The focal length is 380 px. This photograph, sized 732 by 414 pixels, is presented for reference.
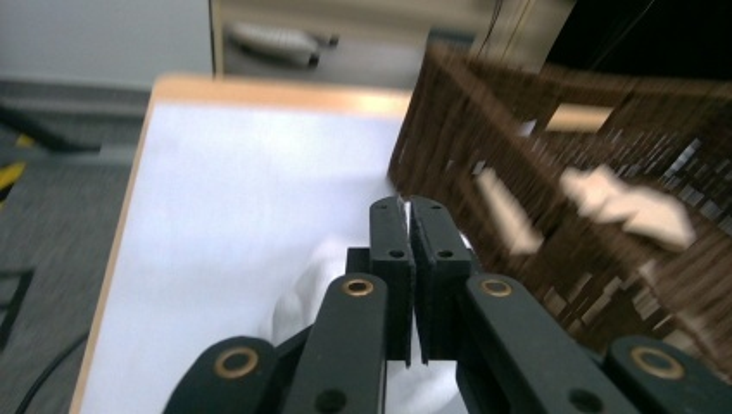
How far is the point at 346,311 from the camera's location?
0.065 m

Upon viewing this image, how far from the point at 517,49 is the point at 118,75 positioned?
158.4 cm

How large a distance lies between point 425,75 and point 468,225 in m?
0.117

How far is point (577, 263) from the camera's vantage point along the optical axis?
0.161 meters

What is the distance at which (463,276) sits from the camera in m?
0.078

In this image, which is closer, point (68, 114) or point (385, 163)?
point (385, 163)

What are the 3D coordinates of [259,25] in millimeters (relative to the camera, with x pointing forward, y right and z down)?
(1317, -377, -644)

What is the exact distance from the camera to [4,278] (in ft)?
2.723

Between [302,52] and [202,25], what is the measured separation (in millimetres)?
676

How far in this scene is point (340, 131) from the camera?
0.392m

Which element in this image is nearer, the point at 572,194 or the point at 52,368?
the point at 572,194

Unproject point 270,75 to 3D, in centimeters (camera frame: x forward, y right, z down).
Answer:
(175.3, -45.2, -62.1)

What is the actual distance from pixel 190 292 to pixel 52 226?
3.279 feet

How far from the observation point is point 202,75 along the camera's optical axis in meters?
1.360

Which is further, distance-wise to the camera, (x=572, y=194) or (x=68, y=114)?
(x=68, y=114)

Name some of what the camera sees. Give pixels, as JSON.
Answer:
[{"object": "cloth", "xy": [315, 287]}]

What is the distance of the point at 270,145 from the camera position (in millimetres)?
347

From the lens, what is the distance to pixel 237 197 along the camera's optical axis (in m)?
0.291
